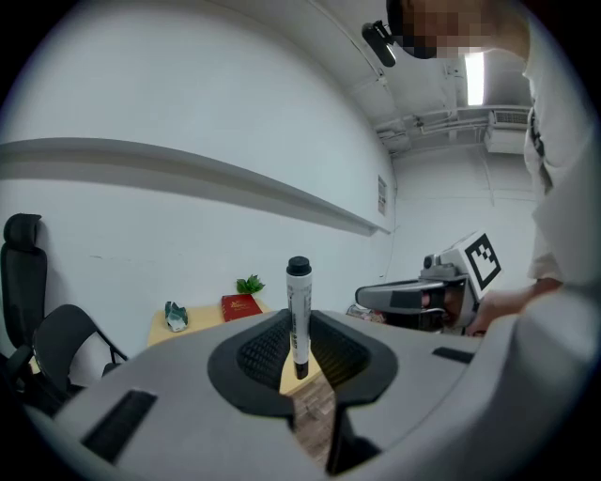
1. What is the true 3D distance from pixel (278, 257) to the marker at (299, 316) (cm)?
About 93.4 cm
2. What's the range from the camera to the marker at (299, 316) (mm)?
About 101 mm
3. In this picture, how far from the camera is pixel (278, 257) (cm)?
About 101.7 cm
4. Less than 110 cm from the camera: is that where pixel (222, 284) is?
Yep
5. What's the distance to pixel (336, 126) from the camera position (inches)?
About 46.5 in
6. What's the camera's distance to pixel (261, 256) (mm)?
About 927 mm
